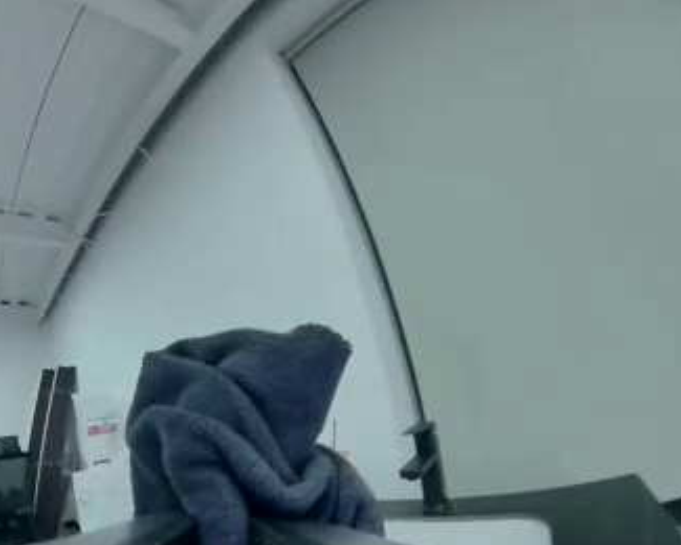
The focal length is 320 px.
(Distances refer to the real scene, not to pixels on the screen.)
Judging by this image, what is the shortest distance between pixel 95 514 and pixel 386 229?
190.8 centimetres

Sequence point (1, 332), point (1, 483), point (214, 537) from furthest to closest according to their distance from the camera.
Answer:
point (1, 332) → point (1, 483) → point (214, 537)

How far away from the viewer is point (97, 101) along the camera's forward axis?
4.542 ft

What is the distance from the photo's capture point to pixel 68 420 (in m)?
1.662

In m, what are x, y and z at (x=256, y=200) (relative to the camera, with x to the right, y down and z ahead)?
(-0.298, -0.278, 1.176)

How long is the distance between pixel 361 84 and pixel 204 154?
0.734m

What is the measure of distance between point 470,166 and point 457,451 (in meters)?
0.830

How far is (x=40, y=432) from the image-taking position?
1452 millimetres

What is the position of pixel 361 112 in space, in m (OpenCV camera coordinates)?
(0.099, -0.598, 1.221)

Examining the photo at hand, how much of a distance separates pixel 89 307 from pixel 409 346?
222.9 centimetres

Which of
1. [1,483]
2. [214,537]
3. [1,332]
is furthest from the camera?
[1,332]

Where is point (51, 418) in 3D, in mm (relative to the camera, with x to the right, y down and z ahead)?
(-2200, 1038, 1555)

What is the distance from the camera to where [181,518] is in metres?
0.066

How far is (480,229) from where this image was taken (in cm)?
95.9

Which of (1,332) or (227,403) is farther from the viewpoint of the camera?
(1,332)

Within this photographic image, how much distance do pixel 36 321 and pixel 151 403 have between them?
163.92 inches

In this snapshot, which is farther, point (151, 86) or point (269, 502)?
point (151, 86)

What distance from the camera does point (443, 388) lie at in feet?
3.025

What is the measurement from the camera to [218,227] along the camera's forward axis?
125.5 centimetres

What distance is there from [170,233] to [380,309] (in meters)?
1.098

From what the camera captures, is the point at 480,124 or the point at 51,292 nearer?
the point at 480,124

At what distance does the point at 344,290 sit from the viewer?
943mm

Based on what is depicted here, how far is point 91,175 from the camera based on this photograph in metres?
1.746
